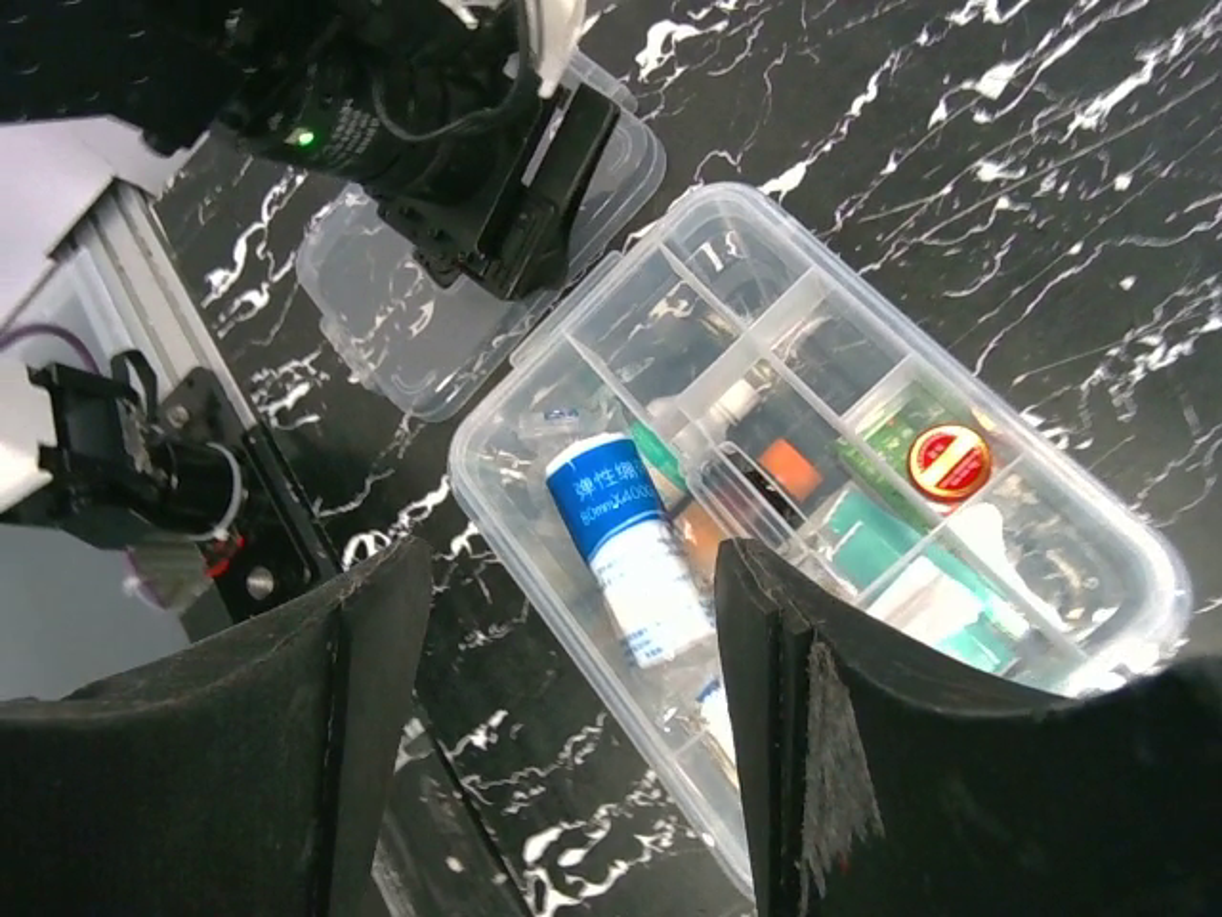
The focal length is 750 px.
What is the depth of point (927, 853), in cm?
6.1
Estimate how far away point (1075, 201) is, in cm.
34.5
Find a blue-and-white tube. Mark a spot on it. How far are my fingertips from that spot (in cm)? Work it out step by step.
Where the fingertips would meet: at (571, 550), depth ≈ 14.9 cm
Blue-and-white tube: at (600, 486), depth ≈ 26.4 cm
Ahead = object depth - fingertip depth = 26.4 - 14.9 = 11.5 cm
Right of the fingertips ≈ 0.4 cm
Down from the fingertips ≈ -1.0 cm
Distance = sqrt(ahead^2 + right^2 + down^2) = sqrt(11.5^2 + 0.4^2 + (-1.0)^2) = 11.6 cm
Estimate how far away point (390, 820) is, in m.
0.428
